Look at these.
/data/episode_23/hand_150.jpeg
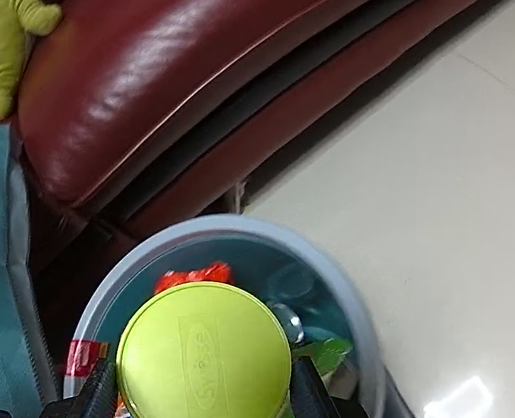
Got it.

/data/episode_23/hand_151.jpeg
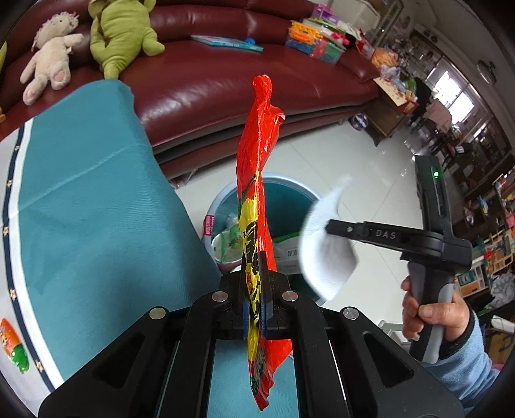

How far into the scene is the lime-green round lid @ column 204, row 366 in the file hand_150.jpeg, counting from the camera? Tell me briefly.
10.8 cm.

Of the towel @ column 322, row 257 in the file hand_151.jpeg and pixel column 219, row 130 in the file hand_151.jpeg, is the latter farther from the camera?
yes

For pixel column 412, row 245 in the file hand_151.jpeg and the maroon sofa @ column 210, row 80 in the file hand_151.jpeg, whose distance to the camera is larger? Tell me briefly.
the maroon sofa @ column 210, row 80 in the file hand_151.jpeg

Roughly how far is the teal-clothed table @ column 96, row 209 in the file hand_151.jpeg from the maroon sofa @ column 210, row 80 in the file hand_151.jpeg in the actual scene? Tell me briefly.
Best guess: 45.7 cm.

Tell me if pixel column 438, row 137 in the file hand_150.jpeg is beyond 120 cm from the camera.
no

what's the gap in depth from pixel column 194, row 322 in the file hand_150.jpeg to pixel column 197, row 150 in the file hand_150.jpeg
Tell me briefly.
By about 48.4 cm.

